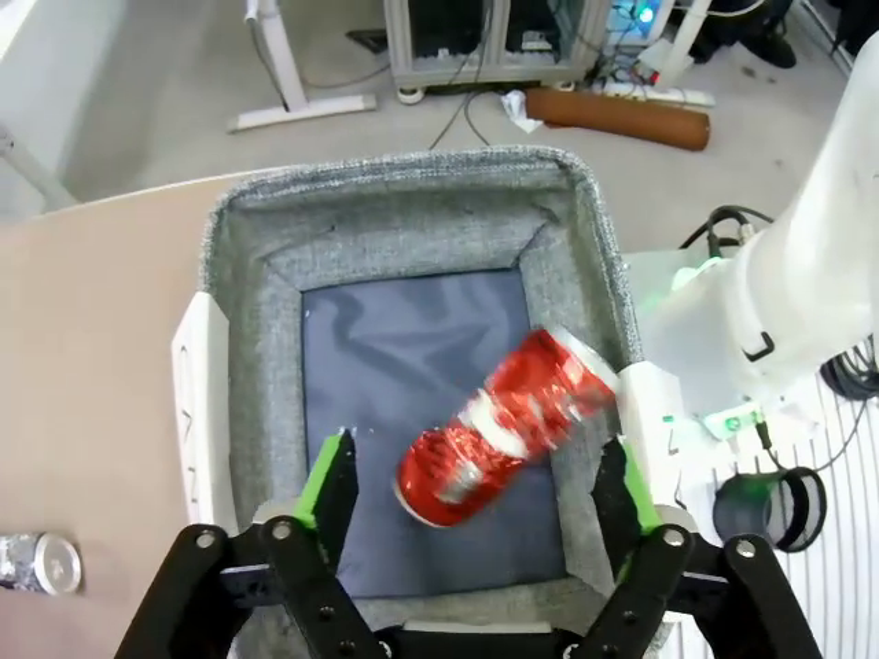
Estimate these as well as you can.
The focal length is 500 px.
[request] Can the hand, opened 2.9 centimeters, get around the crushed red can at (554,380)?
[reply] No.
